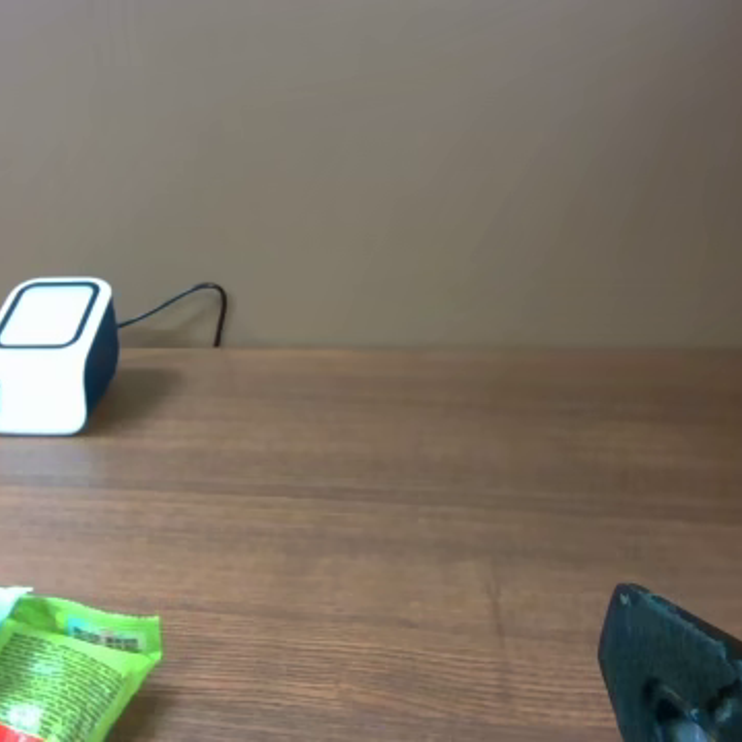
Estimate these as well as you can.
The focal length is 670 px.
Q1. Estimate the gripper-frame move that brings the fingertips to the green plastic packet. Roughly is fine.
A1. left: 88 millimeters, down: 148 millimeters and forward: 119 millimeters

